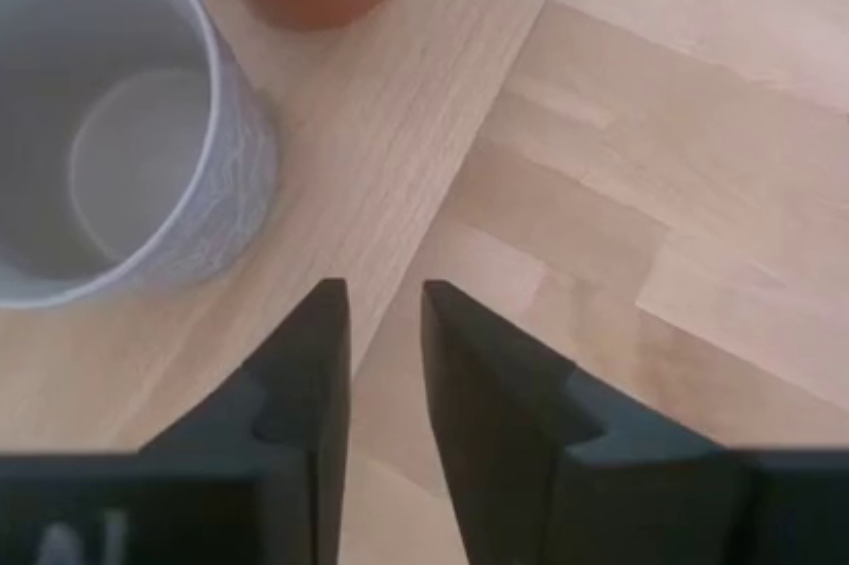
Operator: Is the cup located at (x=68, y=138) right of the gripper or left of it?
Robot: The answer is left.
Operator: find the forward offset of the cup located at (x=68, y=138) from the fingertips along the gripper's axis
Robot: That'd be 5.9 in.
